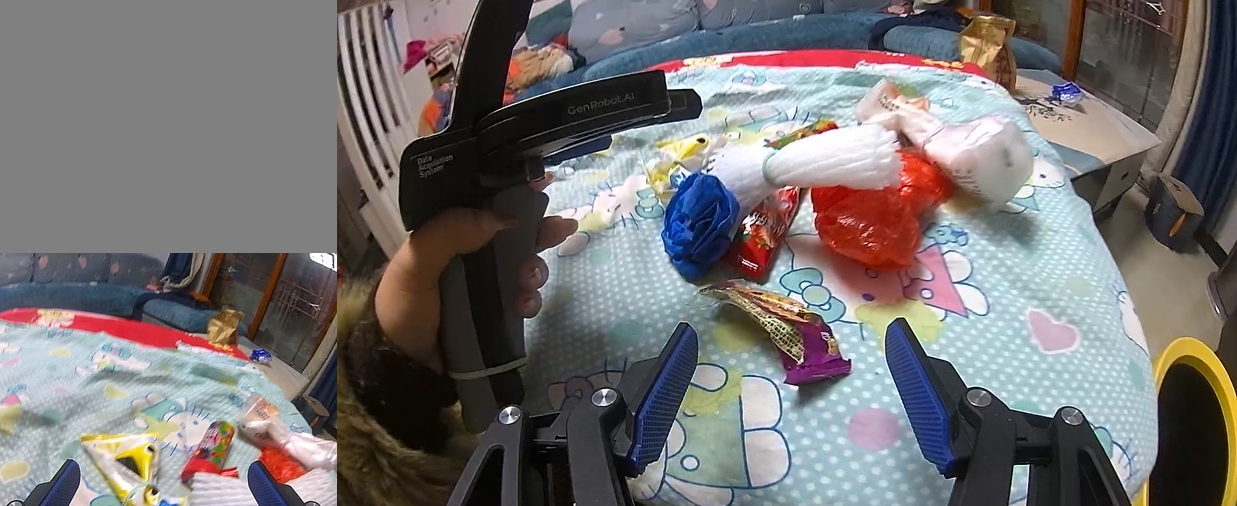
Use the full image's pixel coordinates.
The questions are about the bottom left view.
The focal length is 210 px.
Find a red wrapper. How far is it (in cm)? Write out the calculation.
Position in the image: (209, 451)
Endpoints: (196, 447), (224, 464)
Apparent size = sqrt((224 - 196)**2 + (464 - 447)**2) = 33 px
Real size ~ 3.4 cm
Distance from the camera = focal length * real size / apparent size = 210 * 3.4 / 33 = 21.6 cm
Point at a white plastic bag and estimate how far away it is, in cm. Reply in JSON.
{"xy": [292, 440], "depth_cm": 24.0}
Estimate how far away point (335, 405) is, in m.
1.544
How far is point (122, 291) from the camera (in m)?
1.863
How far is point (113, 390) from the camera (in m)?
0.263
